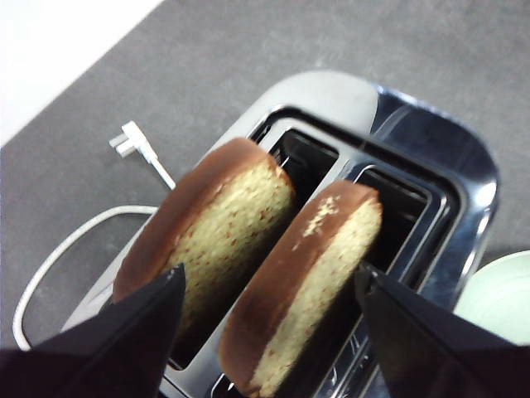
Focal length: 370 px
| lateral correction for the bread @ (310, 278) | right |
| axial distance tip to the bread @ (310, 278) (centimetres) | 1.2 |
